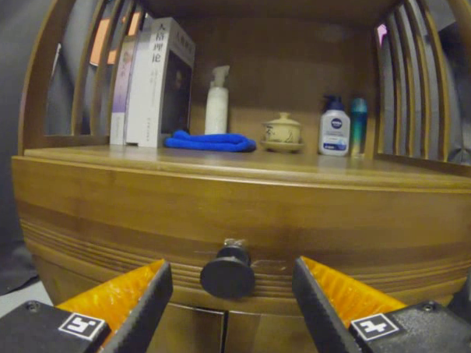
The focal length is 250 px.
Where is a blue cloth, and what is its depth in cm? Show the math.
Position in the image: (217, 142)
Opposite edges: (167, 138), (255, 144)
Size in pixels = √((255 - 167)² + (144 - 138)²) = 88 px
Actual size ≈ 14.7 cm
Depth = focal length · actual size / size in pixels = 250 · 14.7 / 88 = 41.8 cm
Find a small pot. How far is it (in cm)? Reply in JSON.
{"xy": [282, 131], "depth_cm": 43.7}
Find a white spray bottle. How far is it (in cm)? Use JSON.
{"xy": [217, 104], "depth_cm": 48.6}
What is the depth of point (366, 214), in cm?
16.5
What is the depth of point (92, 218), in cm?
19.4
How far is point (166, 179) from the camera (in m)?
0.180
